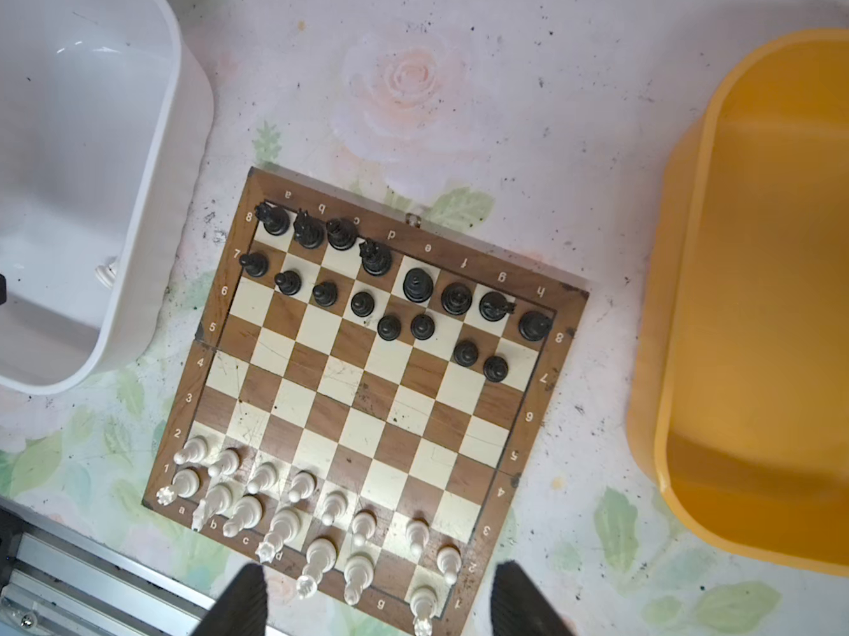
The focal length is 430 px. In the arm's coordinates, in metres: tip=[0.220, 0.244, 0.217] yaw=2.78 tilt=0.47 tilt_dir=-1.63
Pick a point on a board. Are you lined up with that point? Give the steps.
Board: at (329, 401)
Spot straight below the gripper: (417, 417)
Offset right in the image ≈ -0.059 m
Offset up in the image ≈ 0.010 m
Image right, in the arm's axes = (cos(yaw), sin(yaw)) = (cos(2.78), sin(2.78)) = (-0.935, 0.354)
Image up, in the arm's axes = (-sin(yaw), cos(yaw)) = (-0.354, -0.935)
Move = offset right × image right + offset up × image up = -0.059 × (-0.935, 0.354) + 0.010 × (-0.354, -0.935) = (0.052, -0.030) m
New position = tip + move = (0.220, 0.244) + (0.052, -0.030) = (0.272, 0.214) m
Length of the move = √(0.052² + (-0.030)²) = 0.060 m
Lined up (within 0.02 m)? 0.060 ≥ 0.02, so no
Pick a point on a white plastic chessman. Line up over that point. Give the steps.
White plastic chessman: at (321, 552)
Spot straight below the gripper: (417, 417)
Offset right in the image ≈ -0.062 m
Offset up in the image ≈ -0.084 m
Image right, in the arm's axes = (cos(yaw), sin(yaw)) = (cos(2.78), sin(2.78)) = (-0.935, 0.354)
Image up, in the arm's axes = (-sin(yaw), cos(yaw)) = (-0.354, -0.935)
Move = offset right × image right + offset up × image up = -0.062 × (-0.935, 0.354) + (-0.084) × (-0.354, -0.935) = (0.088, 0.057) m
New position = tip + move = (0.220, 0.244) + (0.088, 0.057) = (0.308, 0.301) m
Length of the move = √(0.088² + 0.057²) = 0.105 m
Lined up already (within 0.02 m)? 0.105 ≥ 0.02, so no
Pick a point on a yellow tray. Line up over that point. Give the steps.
Yellow tray: at (818, 401)
Spot straight below the gripper: (417, 417)
Offset right in the image ≈ 0.248 m
Offset up in the image ≈ 0.014 m
Image right, in the arm's axes = (cos(yaw), sin(yaw)) = (cos(2.78), sin(2.78)) = (-0.935, 0.354)
Image up, in the arm's axes = (-sin(yaw), cos(yaw)) = (-0.354, -0.935)
Move = offset right × image right + offset up × image up = 0.248 × (-0.935, 0.354) + 0.014 × (-0.354, -0.935) = (-0.237, 0.075) m
New position = tip + move = (0.220, 0.244) + (-0.237, 0.075) = (-0.017, 0.319) m
Length of the move = √((-0.237)² + 0.075²) = 0.249 m
Lined up already (within 0.02 m)? 0.249 ≥ 0.02, so no
